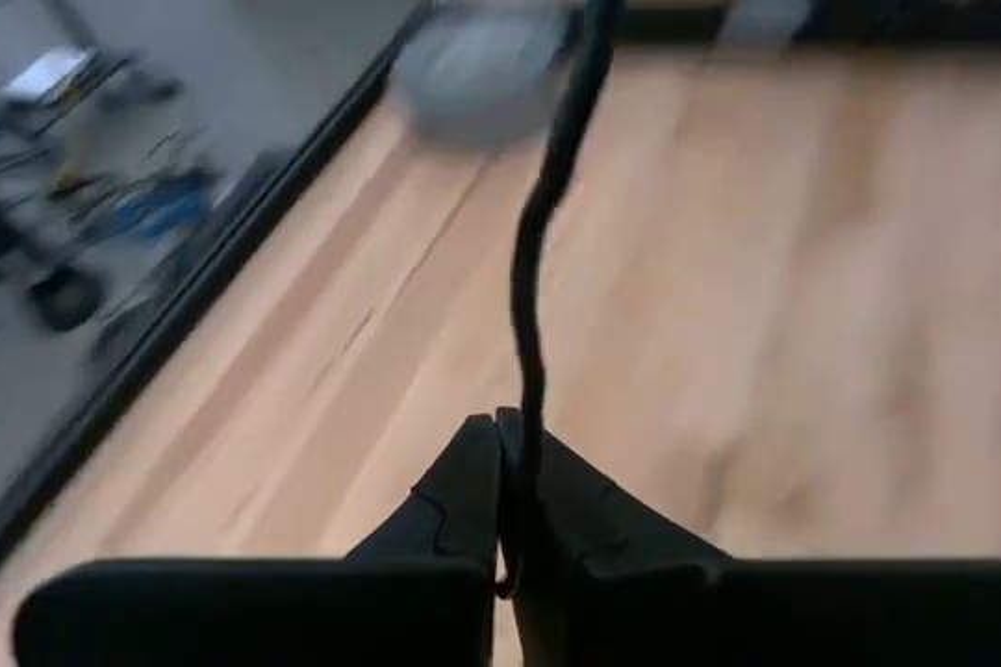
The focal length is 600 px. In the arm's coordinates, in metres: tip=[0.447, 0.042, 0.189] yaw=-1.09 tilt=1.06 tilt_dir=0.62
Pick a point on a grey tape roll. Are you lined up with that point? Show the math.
Grey tape roll: pixel (475, 84)
Spot straight below the gripper: (572, 664)
Error right in the picture ≈ -0.015 m
Error up in the picture ≈ 0.373 m
Picture right, in the arm's axes = (cos(yaw), sin(yaw)) = (cos(-1.09), sin(-1.09)) = (0.462, -0.887)
Picture up, in the arm's axes = (-sin(yaw), cos(yaw)) = (0.887, 0.462)
Move = error right · picture right + error up · picture up = -0.015 · (0.462, -0.887) + 0.373 · (0.887, 0.462) = (0.324, 0.186) m
Goal = tip + move = (0.447, 0.042) + (0.324, 0.186) = (0.771, 0.228) m
Distance to move = √(0.324² + 0.186²) = 0.374 m
Lined up (within 0.02 m)? 0.374 ≥ 0.02, so no
